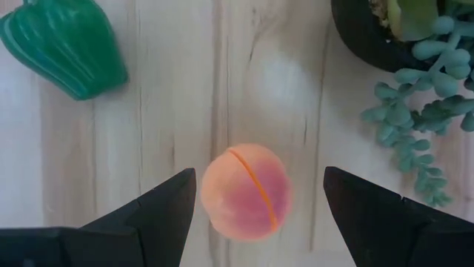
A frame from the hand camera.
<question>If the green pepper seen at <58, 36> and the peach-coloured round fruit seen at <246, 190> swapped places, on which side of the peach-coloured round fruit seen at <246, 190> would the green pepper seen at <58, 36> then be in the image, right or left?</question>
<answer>Right</answer>
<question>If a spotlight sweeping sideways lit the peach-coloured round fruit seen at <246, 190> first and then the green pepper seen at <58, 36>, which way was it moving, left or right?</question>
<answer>Left</answer>
